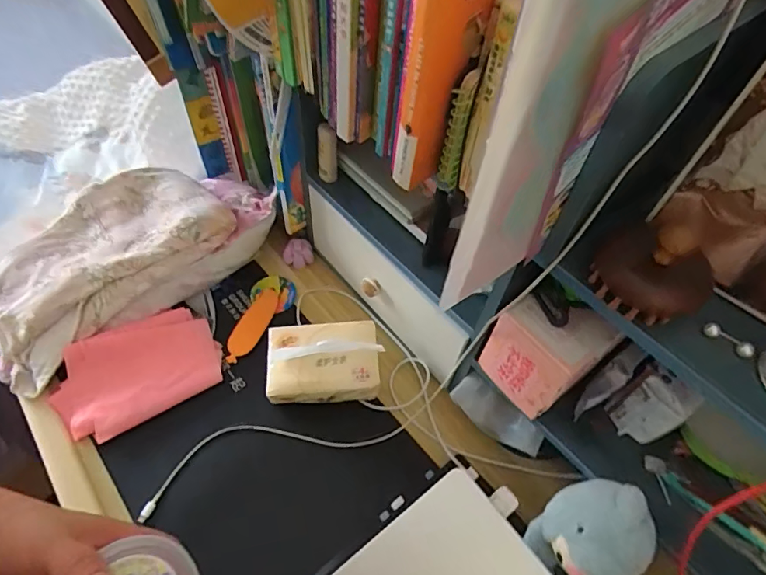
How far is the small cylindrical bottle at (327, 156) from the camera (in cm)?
60.3
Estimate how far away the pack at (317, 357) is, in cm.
59.8
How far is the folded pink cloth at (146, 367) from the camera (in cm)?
61.2
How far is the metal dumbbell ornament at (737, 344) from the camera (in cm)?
32.5
